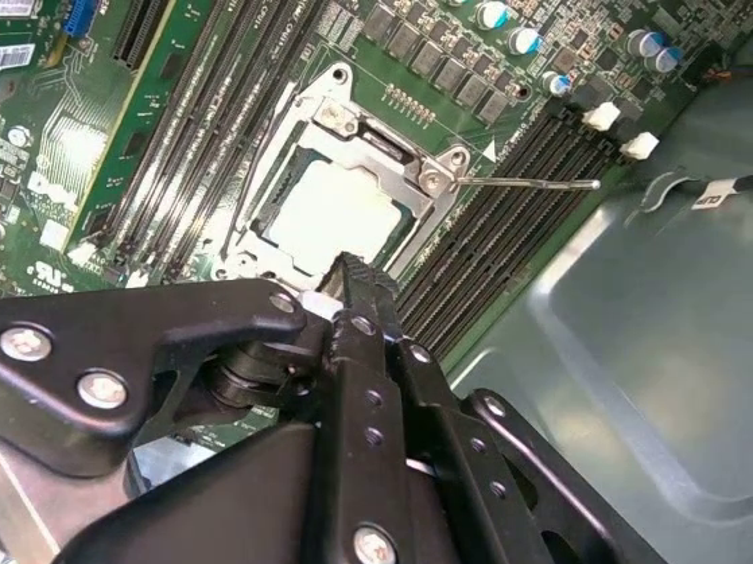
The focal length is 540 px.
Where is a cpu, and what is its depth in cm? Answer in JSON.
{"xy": [326, 205], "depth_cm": 21.2}
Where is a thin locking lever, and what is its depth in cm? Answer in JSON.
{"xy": [530, 183], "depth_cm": 21.2}
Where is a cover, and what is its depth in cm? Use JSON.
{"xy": [383, 143], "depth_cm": 20.4}
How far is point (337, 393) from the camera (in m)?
0.090
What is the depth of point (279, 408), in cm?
11.3
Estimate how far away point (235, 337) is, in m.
0.098
